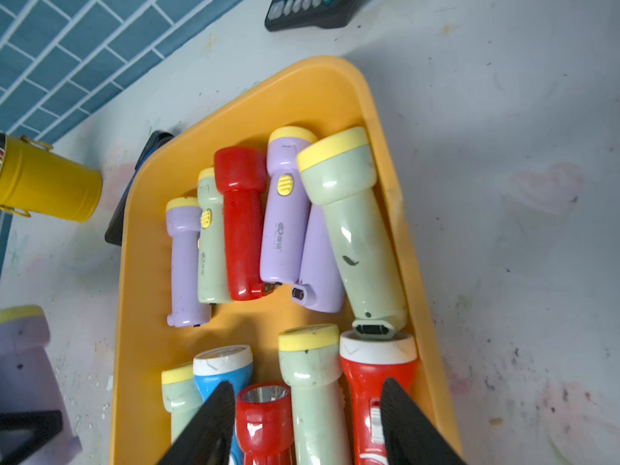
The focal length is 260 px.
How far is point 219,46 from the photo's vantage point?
38.4 cm

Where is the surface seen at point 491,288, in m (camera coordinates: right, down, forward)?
(0.119, 0.034, 0.177)

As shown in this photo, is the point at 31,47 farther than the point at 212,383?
Yes

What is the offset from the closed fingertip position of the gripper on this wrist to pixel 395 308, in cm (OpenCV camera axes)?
(5.5, -1.0, 6.7)

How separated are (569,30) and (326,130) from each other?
0.578ft

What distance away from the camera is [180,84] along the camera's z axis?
0.41 meters

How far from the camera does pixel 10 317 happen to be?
190 mm

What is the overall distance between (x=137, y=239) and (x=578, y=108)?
36.7 centimetres

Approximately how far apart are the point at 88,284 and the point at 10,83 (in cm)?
41.7

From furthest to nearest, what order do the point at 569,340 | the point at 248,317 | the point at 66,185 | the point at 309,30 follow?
the point at 66,185, the point at 309,30, the point at 248,317, the point at 569,340

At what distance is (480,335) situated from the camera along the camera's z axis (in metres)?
0.17

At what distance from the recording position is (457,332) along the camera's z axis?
17.9 cm

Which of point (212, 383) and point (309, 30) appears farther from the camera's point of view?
point (309, 30)

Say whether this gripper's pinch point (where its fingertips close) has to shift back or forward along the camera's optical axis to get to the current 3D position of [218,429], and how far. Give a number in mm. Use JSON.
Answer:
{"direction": "back", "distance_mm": 19}

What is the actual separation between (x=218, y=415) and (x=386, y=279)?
0.382 feet

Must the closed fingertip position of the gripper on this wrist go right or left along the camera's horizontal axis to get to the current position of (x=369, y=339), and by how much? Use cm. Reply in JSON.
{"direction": "right", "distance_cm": 4.0}

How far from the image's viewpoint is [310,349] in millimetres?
170

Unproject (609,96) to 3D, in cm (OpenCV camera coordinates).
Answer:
(18.8, -8.0, 17.5)

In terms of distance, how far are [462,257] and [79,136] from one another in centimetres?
71.3

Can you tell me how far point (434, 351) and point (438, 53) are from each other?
0.743 ft

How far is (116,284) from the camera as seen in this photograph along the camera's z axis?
369 mm

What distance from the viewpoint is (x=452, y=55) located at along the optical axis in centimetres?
22.5

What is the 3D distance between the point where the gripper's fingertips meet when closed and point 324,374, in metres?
0.08

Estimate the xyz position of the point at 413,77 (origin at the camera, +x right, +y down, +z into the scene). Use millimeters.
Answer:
(89, -125, 235)

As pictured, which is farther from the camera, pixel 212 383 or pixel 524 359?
pixel 212 383

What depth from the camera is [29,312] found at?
0.663 ft

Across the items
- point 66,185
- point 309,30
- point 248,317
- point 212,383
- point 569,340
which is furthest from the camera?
point 66,185
